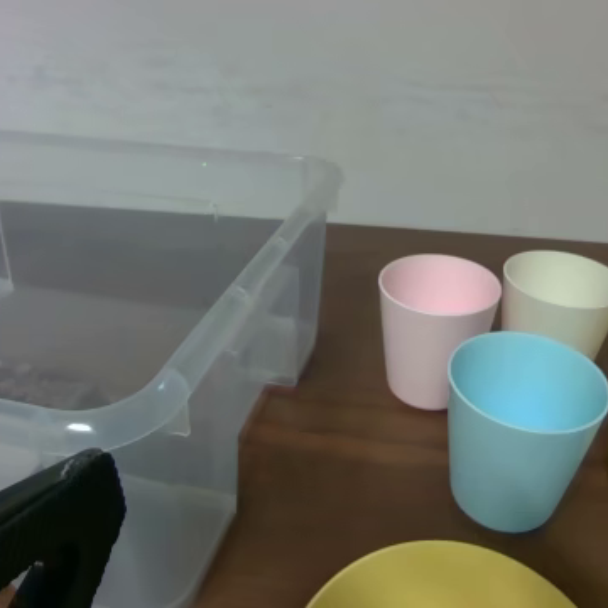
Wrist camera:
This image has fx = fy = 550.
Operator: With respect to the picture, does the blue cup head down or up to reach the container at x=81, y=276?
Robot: up
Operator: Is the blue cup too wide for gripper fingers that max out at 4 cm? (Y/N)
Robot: Y
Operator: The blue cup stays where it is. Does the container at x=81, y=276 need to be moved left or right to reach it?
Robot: right
